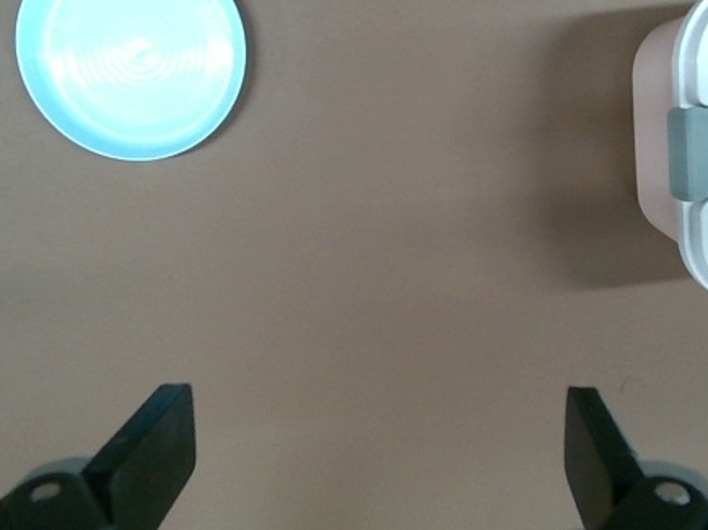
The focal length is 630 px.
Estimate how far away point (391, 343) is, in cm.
59.9
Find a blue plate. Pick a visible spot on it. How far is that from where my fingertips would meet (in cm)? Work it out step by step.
Where the fingertips would meet: at (378, 422), depth ≈ 16.4 cm
Blue plate: at (129, 30), depth ≈ 52.8 cm
Ahead = object depth - fingertip depth = 52.8 - 16.4 = 36.4 cm
Right of the fingertips ≈ -23.3 cm
Down from the fingertips ≈ -19.2 cm
Straight-line distance = sqrt(ahead^2 + right^2 + down^2) = sqrt(36.4^2 + (-23.3)^2 + (-19.2)^2) = 47.3 cm
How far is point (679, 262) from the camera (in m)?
0.609
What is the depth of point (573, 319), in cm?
61.0
